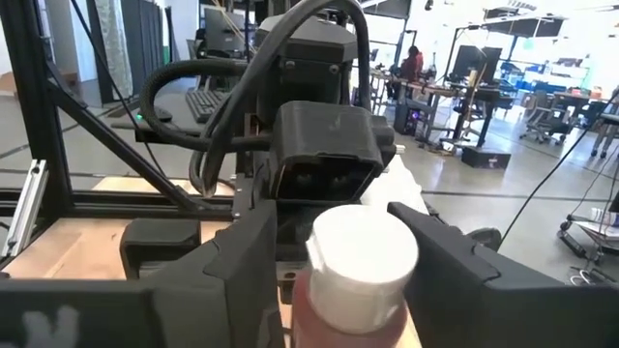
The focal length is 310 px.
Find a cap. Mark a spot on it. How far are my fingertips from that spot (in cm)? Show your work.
Where the fingertips would meet: at (337, 229), depth ≈ 10.9 cm
Cap: at (363, 256), depth ≈ 8.1 cm
Ahead = object depth - fingertip depth = 8.1 - 10.9 = -2.8 cm
Right of the fingertips ≈ 0.4 cm
Down from the fingertips ≈ 0.2 cm
Straight-line distance = sqrt(ahead^2 + right^2 + down^2) = sqrt((-2.8)^2 + 0.4^2 + 0.2^2) = 2.8 cm
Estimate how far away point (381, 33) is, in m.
5.233
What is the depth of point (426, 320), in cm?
7.9
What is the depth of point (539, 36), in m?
5.025
